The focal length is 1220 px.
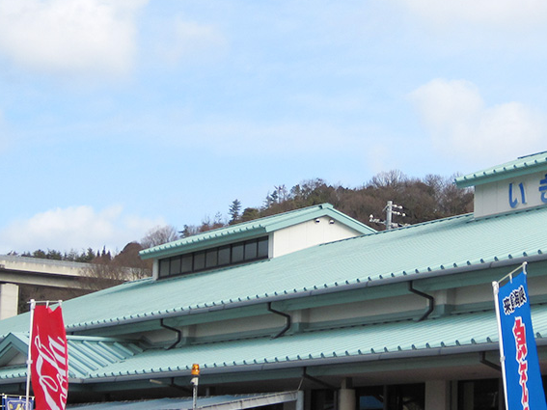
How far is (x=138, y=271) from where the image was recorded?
71.0 m

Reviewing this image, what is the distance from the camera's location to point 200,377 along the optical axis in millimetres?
23473

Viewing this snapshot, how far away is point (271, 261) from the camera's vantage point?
33467mm

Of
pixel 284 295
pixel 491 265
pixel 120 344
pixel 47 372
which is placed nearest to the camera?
pixel 47 372

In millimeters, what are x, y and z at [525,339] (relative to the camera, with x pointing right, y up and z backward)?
(1808, -965, -8712)

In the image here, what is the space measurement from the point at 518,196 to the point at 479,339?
29.6ft

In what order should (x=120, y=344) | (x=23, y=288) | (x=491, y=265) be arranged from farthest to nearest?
(x=23, y=288) > (x=120, y=344) > (x=491, y=265)

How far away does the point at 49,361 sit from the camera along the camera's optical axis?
1205 centimetres

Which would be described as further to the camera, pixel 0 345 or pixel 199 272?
pixel 199 272

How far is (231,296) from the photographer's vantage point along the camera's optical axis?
2747 cm

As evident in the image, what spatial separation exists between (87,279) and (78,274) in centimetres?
60

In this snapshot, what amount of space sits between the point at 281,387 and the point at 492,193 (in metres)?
6.32

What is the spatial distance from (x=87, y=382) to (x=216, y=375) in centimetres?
437

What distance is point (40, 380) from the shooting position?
468 inches

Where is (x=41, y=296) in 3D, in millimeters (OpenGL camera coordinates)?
(-12503, -4954, -67690)

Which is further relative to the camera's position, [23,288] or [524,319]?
[23,288]

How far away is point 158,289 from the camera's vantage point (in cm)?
3594

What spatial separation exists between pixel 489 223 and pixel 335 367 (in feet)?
21.6

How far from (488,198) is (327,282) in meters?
4.83

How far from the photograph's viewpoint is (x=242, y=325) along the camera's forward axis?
26.3 metres

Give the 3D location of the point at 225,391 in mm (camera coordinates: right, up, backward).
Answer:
(-958, -3741, -24864)

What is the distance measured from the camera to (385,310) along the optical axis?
22.4m

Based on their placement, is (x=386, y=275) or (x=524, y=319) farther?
(x=386, y=275)
